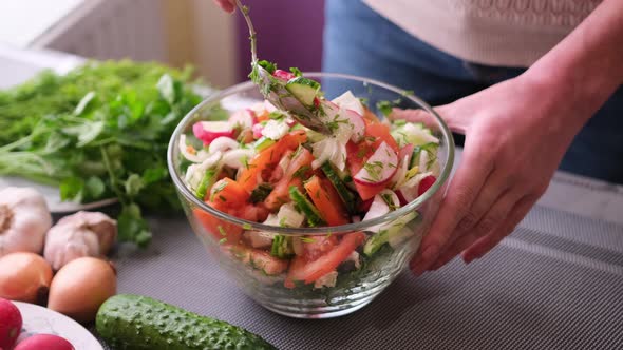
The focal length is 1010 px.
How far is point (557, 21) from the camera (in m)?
0.877
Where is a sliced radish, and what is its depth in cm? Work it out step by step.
Location: (378, 167)
Endpoints: (361, 183), (394, 152)
Size in the image = √((394 − 361)² + (183 − 152)²) = 45 px
Actual size ≈ 3.2 cm
Depth = focal length × actual size / size in the image = 1010 × 3.2 / 45 = 71.8 cm
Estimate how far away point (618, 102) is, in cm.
95.1
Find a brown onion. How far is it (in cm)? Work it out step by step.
Location: (82, 288)
Endpoints: (52, 309), (112, 266)
Size in the image = √((112 − 52)² + (309 − 266)²) = 74 px
Actual size ≈ 5.7 cm
Depth = focal length × actual size / size in the image = 1010 × 5.7 / 74 = 77.8 cm
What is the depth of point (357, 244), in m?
0.696
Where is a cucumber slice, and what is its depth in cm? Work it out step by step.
Location: (389, 233)
Endpoints: (363, 252), (418, 213)
Size in the image = √((418 − 363)² + (252 − 213)²) = 67 px
Actual size ≈ 4.7 cm
Depth = focal length × actual size / size in the image = 1010 × 4.7 / 67 = 70.9 cm
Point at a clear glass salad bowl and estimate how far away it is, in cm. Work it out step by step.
Location: (347, 273)
Endpoints: (189, 220), (438, 203)
Size in the image = √((438 − 189)² + (220 − 203)²) = 250 px
Actual size ≈ 18.2 cm
Depth = focal length × actual size / size in the image = 1010 × 18.2 / 250 = 73.5 cm
